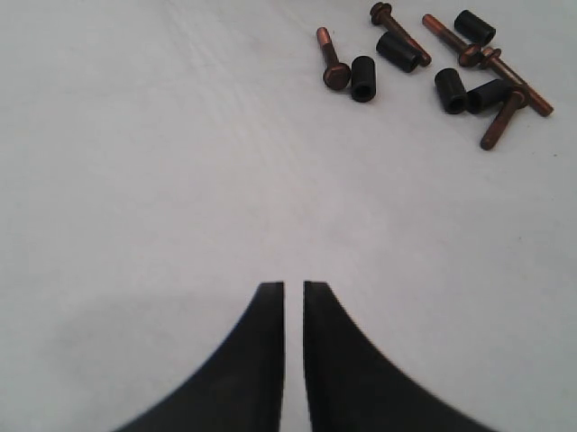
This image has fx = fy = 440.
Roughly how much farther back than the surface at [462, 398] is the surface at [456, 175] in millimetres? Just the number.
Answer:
90
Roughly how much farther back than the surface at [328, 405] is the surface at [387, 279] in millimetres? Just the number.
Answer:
153
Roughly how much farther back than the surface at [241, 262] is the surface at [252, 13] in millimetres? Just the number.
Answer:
146
